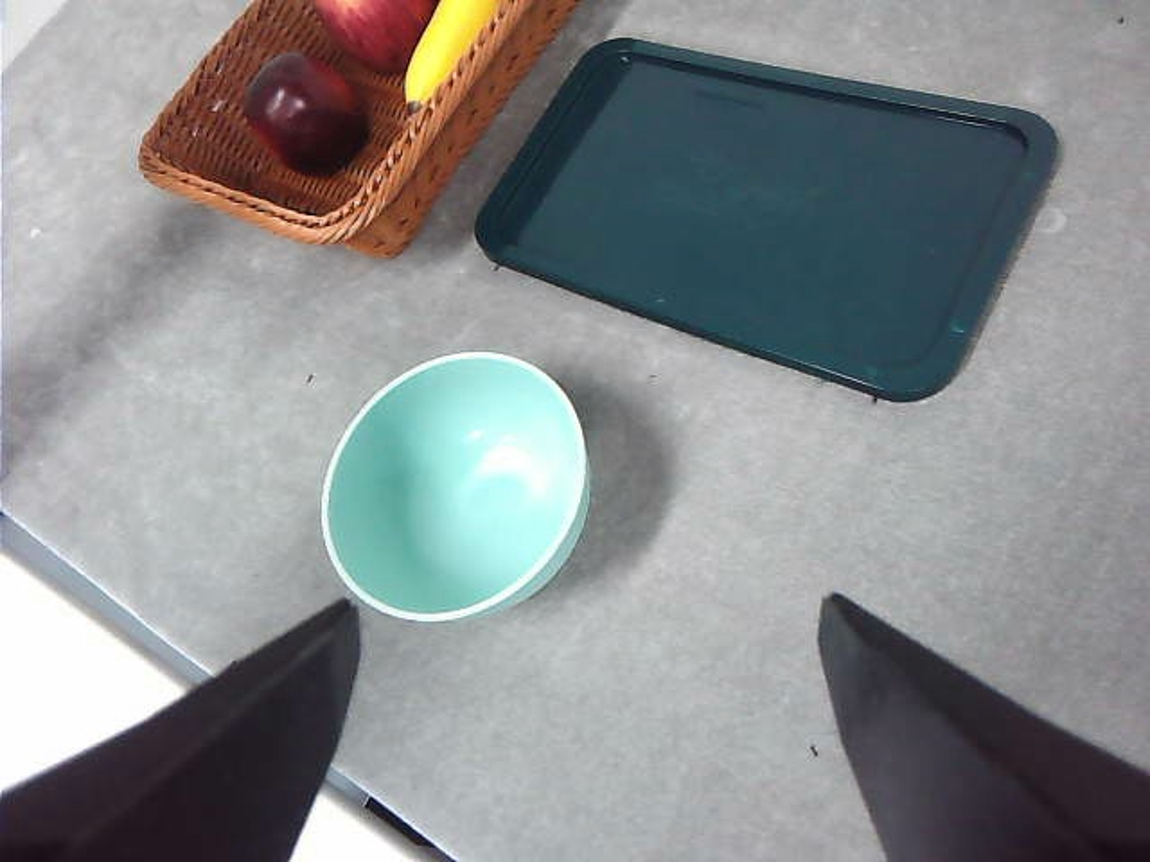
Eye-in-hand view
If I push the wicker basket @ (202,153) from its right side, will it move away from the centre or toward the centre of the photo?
Away from the centre
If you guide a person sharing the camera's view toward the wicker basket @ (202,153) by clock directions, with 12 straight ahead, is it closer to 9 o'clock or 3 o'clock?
9 o'clock
